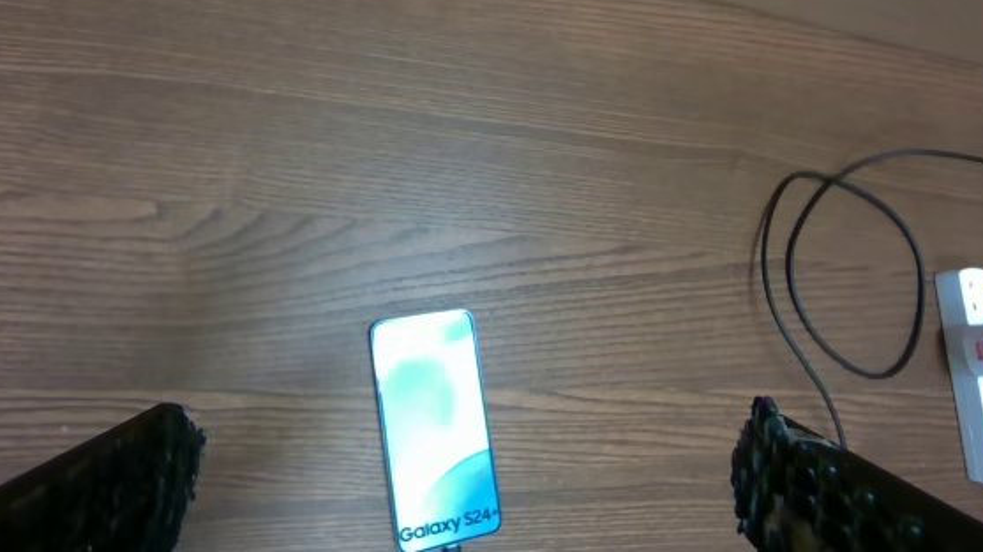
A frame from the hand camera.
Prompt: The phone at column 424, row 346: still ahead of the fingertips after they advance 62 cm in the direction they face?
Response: no

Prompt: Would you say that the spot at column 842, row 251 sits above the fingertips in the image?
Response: yes

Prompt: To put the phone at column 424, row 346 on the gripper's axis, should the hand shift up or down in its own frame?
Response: down

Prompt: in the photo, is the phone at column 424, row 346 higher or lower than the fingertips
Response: higher

